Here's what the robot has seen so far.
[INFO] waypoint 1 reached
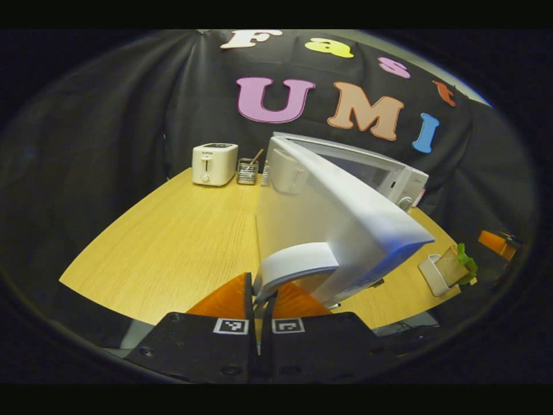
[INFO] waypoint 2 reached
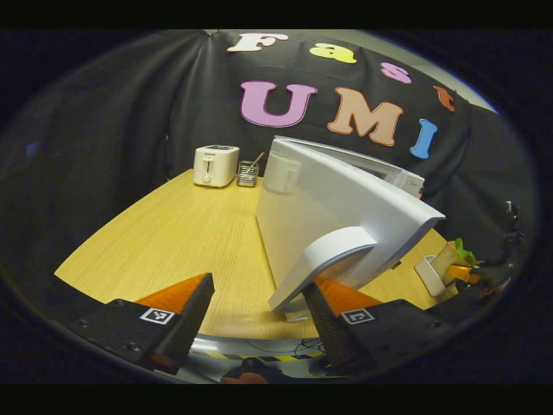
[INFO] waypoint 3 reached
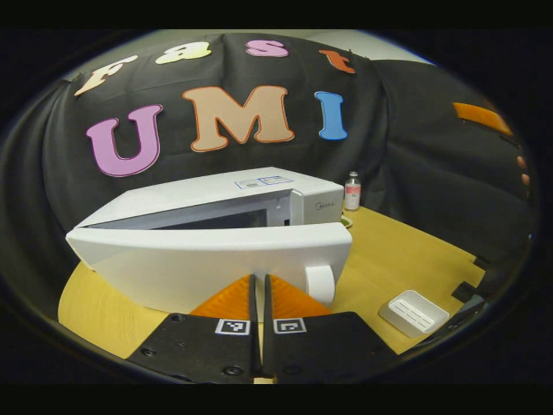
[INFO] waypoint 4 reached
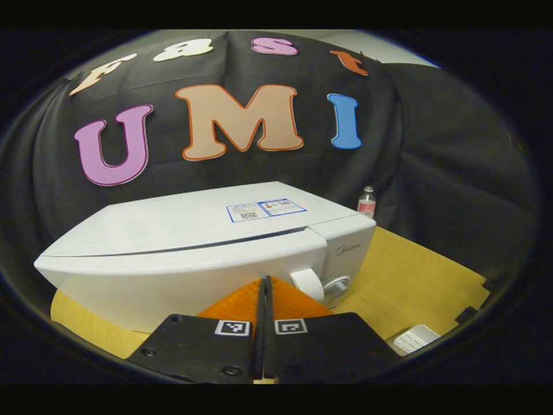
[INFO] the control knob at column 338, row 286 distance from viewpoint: 19 centimeters
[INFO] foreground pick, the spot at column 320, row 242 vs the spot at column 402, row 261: The spot at column 320, row 242
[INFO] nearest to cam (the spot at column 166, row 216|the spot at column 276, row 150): The spot at column 166, row 216
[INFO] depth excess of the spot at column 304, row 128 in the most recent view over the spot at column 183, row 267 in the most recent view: 41 centimeters
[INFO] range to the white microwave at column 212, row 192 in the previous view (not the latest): 25 centimeters
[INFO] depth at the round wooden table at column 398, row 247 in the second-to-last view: 41 centimeters
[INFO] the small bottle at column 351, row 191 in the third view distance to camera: 63 centimeters
